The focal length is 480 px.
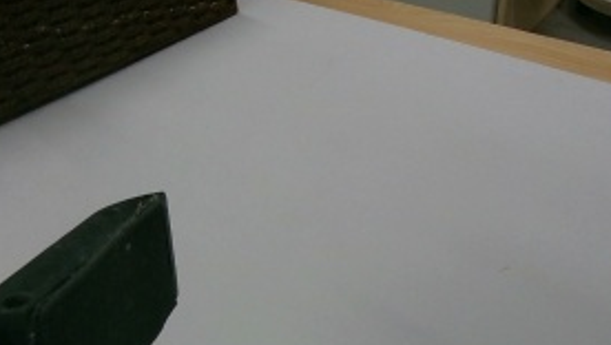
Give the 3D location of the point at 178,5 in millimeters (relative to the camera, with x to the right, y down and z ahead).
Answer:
(-127, -169, 503)

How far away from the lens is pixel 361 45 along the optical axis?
0.468 meters

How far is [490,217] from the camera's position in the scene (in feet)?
0.915

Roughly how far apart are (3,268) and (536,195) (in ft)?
1.069

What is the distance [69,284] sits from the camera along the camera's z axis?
6.7 centimetres

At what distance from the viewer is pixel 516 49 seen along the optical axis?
459 millimetres

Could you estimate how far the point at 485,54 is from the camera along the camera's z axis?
42.7 centimetres

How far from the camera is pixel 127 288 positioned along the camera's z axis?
79mm

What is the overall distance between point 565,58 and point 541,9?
1.489m

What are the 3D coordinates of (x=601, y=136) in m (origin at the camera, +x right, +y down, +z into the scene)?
(0.209, -0.026, 0.320)

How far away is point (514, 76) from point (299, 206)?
223 mm

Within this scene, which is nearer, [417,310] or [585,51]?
[417,310]

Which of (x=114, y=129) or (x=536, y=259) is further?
(x=114, y=129)

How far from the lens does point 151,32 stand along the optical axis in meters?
0.492

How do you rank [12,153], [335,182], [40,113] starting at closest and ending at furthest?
[335,182] → [12,153] → [40,113]

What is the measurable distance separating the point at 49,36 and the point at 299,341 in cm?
34.8

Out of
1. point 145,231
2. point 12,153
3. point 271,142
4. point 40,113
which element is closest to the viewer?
point 145,231

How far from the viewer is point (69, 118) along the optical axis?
429mm

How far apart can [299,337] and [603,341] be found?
14.5cm

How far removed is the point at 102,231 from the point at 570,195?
0.926 feet

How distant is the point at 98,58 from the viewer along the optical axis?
1.524ft

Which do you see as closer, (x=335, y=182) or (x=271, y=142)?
(x=335, y=182)

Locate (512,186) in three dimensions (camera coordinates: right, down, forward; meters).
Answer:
(0.133, 0.009, 0.296)
